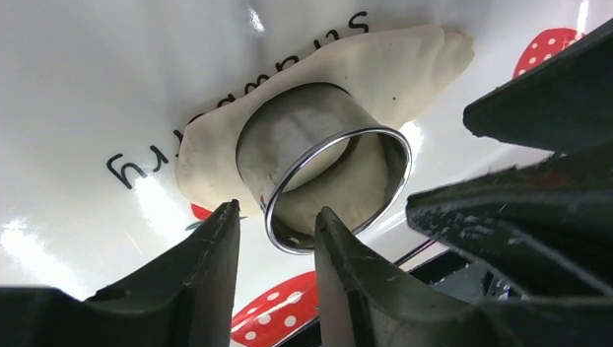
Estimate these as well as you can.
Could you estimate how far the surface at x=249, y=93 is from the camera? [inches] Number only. 5.9
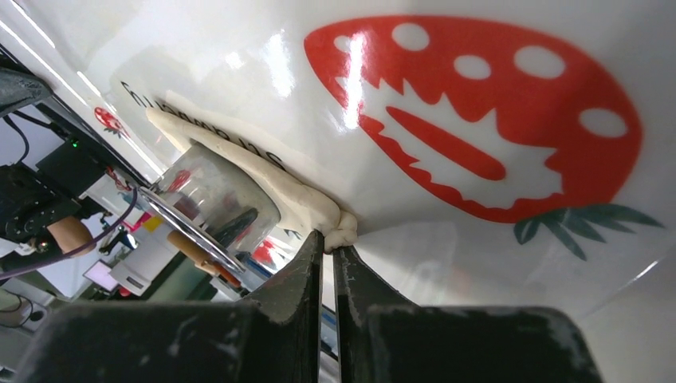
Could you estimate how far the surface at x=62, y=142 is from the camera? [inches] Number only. 19.0
